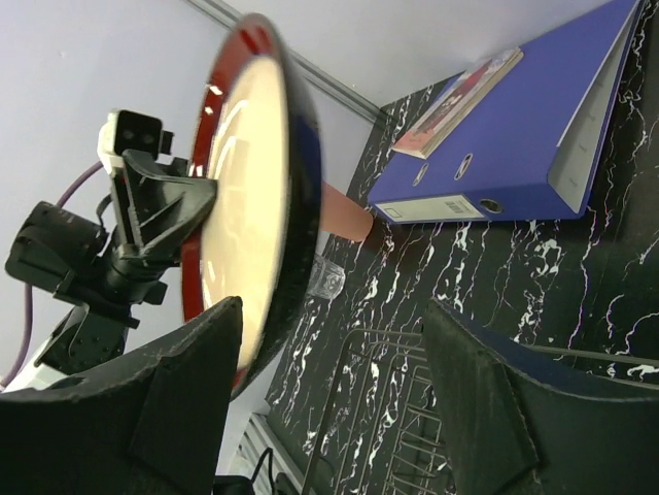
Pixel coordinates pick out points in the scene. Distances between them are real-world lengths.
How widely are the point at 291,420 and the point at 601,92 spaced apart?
0.669 m

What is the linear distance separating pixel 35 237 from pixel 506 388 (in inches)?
15.24

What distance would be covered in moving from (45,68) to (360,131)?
606 mm

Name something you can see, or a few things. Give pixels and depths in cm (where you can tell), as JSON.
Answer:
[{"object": "blue ring binder", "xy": [505, 144]}, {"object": "red-rimmed cream plate", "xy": [247, 196], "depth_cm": 22.5}, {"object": "dish rack", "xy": [396, 413], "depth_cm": 52.0}, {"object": "glass tumbler", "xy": [330, 278]}, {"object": "salmon-pink cup", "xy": [345, 217], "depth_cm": 72.0}]

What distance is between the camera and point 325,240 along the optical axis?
90.1cm

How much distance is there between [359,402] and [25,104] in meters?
0.720

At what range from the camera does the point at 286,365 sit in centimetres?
82.6

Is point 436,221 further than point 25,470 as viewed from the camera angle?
Yes

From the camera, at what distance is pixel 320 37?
0.760 meters

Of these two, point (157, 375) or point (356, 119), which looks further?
point (356, 119)

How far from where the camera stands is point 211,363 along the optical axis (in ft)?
0.369

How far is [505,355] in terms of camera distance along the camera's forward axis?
3.47 inches

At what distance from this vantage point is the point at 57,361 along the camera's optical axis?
14.39 inches

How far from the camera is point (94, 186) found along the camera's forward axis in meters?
0.705

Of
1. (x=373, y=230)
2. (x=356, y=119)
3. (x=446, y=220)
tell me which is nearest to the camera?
(x=446, y=220)

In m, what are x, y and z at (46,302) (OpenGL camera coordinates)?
(-0.483, -0.085, -0.672)

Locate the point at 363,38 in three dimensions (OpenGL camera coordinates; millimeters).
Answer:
(54, 381, -717)

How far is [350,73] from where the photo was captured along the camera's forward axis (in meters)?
0.839
